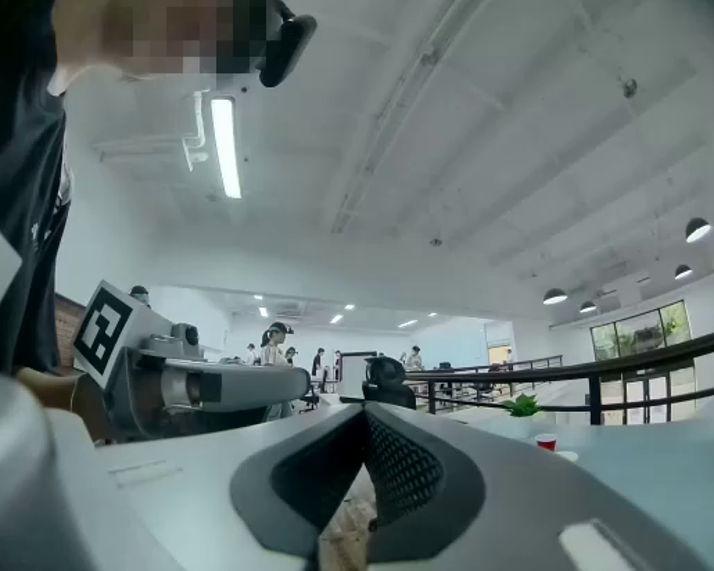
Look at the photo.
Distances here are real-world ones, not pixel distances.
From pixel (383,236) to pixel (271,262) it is 2.19 m.
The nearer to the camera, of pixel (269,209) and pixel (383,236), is pixel (269,209).
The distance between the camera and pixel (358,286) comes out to 3.78 m.
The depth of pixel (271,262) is 3.36 m.
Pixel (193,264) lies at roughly 2.94 m from the camera.
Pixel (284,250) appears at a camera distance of 3.49 m.
